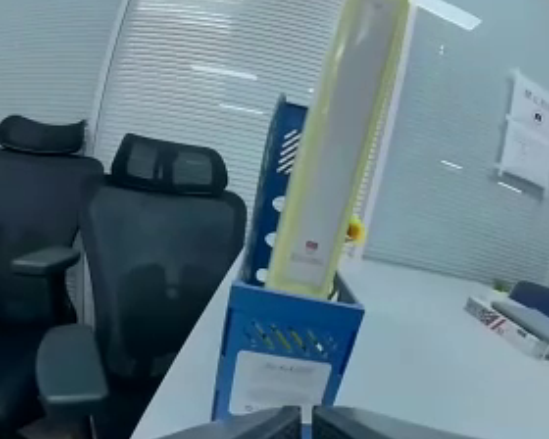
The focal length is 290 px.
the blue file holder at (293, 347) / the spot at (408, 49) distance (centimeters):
125.8
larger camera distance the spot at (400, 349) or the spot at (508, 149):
spot at (508, 149)
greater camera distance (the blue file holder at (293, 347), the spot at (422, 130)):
spot at (422, 130)
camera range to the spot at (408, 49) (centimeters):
104.1
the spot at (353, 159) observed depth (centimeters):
17.2
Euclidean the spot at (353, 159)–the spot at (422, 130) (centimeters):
108.6
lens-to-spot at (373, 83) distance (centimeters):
16.8
